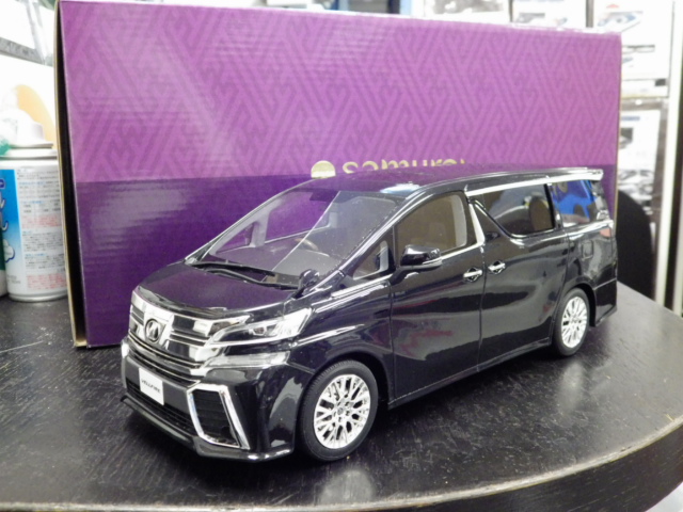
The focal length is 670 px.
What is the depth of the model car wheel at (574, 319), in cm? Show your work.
Endpoints: (579, 295), (569, 348)
Real size ≈ 2.9 cm
Size in the image = √((579 − 569)² + (348 − 295)²) = 54 px
Distance from the camera = focal length × real size ÷ size in the image = 670 × 2.9 ÷ 54 = 36.0 cm
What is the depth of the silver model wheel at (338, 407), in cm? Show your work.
Endpoints: (342, 374), (342, 448)
Real size ≈ 2.7 cm
Size in the image = 448 − 374 = 74 px
Distance from the camera = focal length × real size ÷ size in the image = 670 × 2.7 ÷ 74 = 24.4 cm
